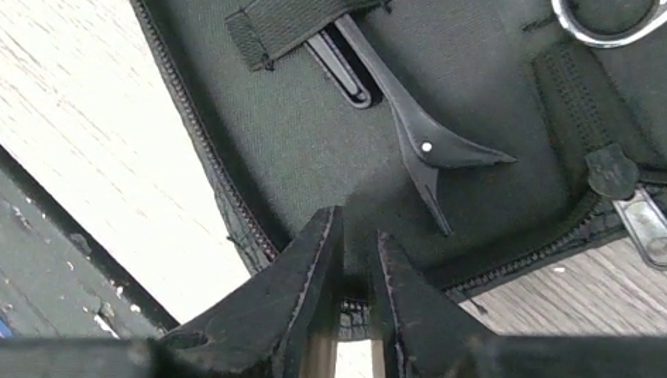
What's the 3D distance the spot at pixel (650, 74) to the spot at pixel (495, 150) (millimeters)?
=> 40 millimeters
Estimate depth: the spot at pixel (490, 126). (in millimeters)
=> Depth: 153 millimeters.
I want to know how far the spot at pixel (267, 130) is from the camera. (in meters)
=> Depth: 0.175 meters.
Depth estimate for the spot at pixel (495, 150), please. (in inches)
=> About 6.0 inches from the camera.
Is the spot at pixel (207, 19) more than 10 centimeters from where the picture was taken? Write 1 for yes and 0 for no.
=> 1
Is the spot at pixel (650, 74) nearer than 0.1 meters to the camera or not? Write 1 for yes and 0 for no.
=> 0
